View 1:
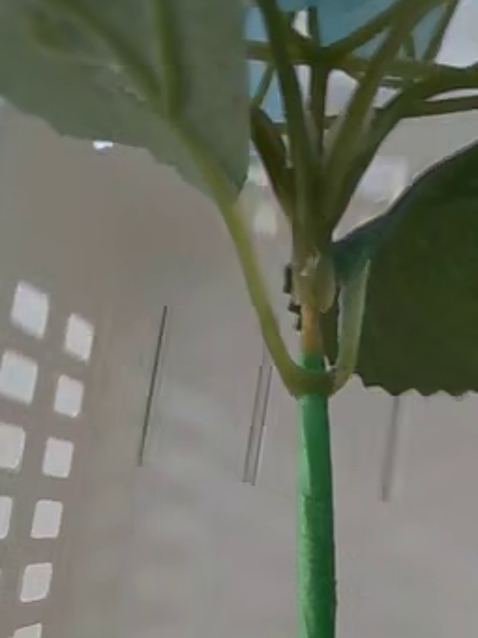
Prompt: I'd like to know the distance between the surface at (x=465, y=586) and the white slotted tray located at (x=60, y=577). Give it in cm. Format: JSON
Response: {"value_cm": 16.8}

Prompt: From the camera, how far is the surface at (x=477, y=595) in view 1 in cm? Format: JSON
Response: {"value_cm": 28.2}

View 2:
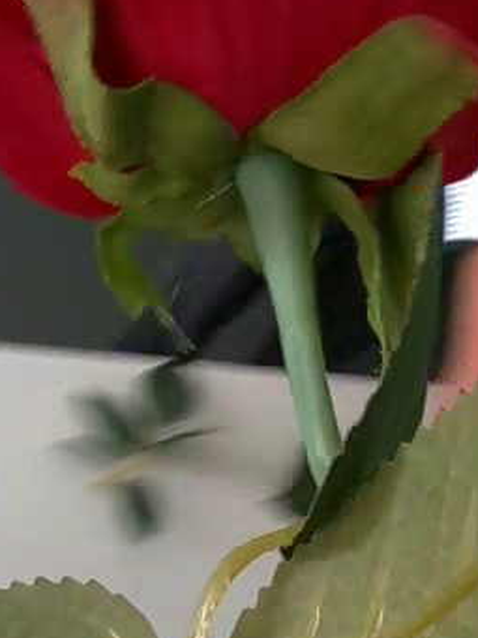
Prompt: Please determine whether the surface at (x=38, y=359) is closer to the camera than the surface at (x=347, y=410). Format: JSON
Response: {"value": true}

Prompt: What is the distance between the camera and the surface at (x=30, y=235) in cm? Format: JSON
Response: {"value_cm": 157.8}

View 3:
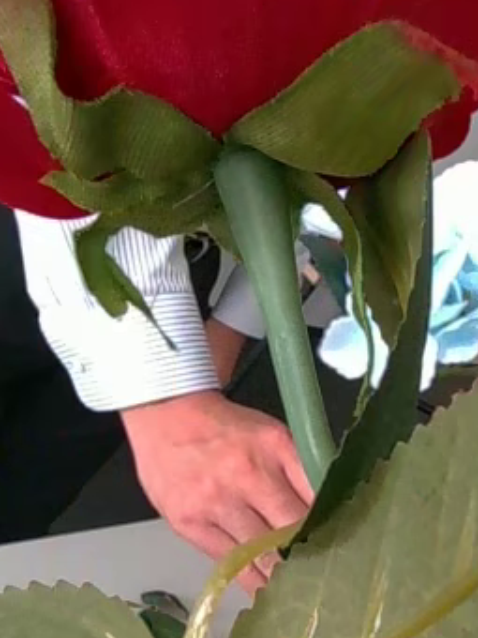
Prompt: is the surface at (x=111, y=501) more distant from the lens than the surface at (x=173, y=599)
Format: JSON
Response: {"value": true}

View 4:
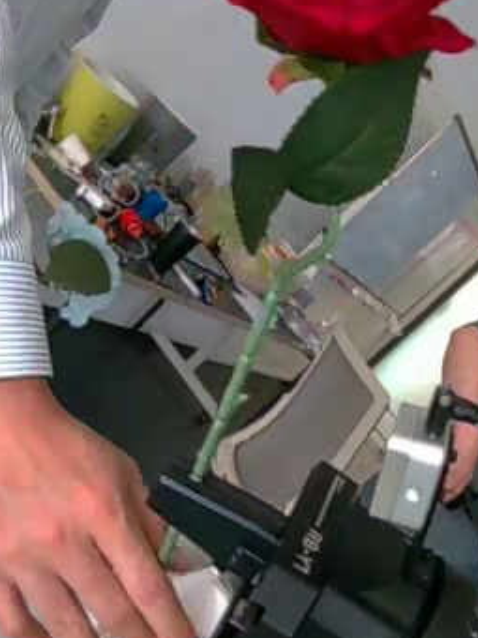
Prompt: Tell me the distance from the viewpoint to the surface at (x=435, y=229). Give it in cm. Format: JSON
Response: {"value_cm": 456.1}

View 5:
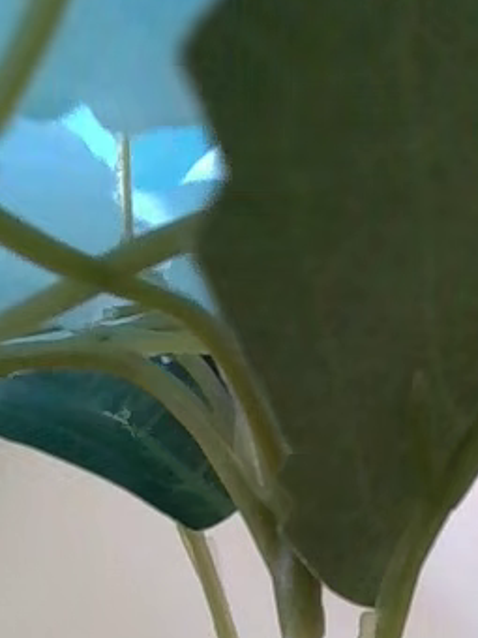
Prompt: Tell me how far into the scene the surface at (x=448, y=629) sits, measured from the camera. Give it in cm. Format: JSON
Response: {"value_cm": 34.1}

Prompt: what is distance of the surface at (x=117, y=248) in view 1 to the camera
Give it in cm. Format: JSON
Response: {"value_cm": 34.1}

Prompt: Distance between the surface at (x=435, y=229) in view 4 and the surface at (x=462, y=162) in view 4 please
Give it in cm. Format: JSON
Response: {"value_cm": 57.1}

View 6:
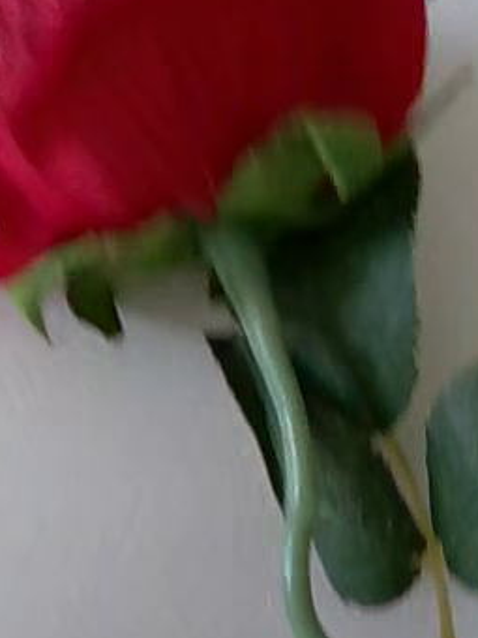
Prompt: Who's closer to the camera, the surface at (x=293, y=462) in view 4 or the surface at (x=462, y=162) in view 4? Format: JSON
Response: {"value": "surface at (x=293, y=462) in view 4"}

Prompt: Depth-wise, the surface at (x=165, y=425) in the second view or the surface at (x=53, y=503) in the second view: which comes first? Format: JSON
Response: {"value": "surface at (x=53, y=503) in the second view"}

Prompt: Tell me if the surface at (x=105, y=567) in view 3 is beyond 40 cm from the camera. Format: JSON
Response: {"value": true}

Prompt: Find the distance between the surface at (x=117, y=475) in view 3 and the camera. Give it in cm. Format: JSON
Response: {"value_cm": 196.3}

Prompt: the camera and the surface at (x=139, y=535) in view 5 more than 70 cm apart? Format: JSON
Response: {"value": false}

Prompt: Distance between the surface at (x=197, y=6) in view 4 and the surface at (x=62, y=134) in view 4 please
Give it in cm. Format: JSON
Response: {"value_cm": 57.5}

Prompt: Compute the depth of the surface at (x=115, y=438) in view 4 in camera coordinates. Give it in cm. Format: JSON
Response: {"value_cm": 275.7}

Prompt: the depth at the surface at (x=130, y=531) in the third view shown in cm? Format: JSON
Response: {"value_cm": 73.8}

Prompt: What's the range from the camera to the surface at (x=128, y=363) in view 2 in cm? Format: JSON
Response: {"value_cm": 57.1}

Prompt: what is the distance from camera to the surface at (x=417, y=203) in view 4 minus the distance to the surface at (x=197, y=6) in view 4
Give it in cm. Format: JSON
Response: {"value_cm": 171.6}

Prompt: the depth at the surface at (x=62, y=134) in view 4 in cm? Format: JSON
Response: {"value_cm": 228.3}

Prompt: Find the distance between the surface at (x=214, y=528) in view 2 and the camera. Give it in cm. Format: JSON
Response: {"value_cm": 52.1}

